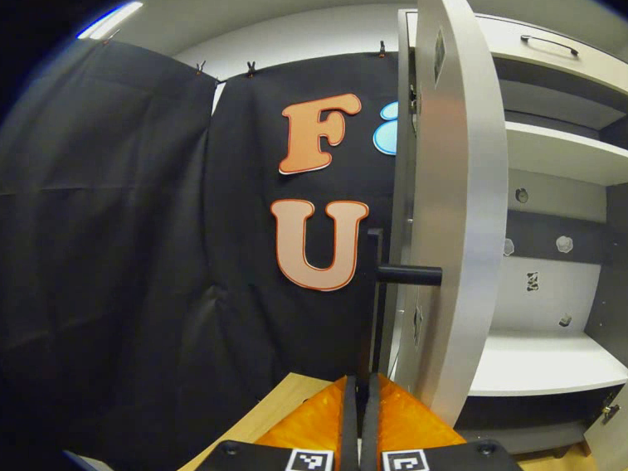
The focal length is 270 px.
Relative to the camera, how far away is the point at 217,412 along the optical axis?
79.4 centimetres

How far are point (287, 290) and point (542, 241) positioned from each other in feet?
2.564

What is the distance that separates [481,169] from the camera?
72 mm

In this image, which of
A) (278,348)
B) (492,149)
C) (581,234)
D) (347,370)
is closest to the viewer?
(492,149)

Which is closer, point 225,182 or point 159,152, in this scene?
point 159,152

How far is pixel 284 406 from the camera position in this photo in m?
0.632

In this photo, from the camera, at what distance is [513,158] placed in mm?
387

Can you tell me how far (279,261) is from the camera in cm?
87.0

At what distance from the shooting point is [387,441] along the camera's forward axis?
0.060 meters

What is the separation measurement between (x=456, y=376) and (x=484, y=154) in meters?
0.096

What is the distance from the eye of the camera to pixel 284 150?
2.746ft

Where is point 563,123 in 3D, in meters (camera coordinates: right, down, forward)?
(0.588, -0.349, 0.377)

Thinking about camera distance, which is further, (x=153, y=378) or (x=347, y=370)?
(x=347, y=370)

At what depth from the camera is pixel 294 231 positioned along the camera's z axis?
2.737 ft

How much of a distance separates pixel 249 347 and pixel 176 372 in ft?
1.073

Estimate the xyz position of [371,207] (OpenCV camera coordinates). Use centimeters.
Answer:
(16.2, -9.2, 74.5)

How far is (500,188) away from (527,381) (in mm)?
448

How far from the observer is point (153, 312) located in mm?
675

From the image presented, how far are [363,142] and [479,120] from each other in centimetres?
73.8

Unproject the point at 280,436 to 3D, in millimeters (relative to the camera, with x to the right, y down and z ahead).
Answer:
(-16, 77, 66)

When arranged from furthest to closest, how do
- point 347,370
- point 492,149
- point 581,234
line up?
point 347,370 → point 581,234 → point 492,149

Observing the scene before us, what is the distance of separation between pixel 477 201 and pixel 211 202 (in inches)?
35.01
